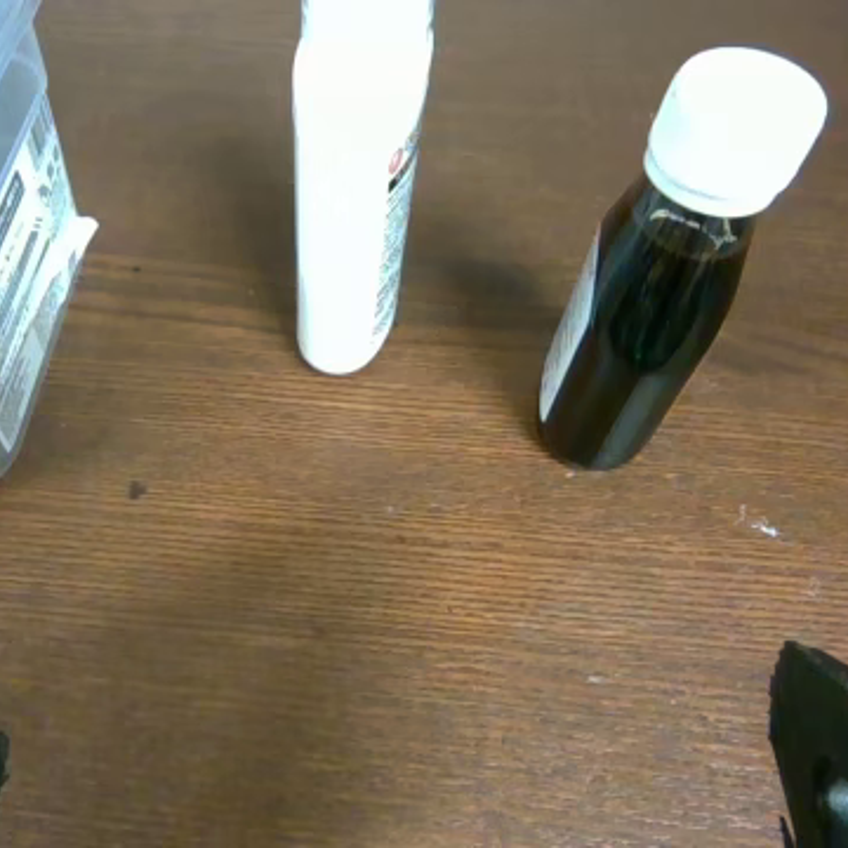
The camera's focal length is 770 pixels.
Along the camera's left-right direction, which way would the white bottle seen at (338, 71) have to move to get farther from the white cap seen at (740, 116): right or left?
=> left
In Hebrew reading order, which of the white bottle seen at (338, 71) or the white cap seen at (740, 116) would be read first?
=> the white cap
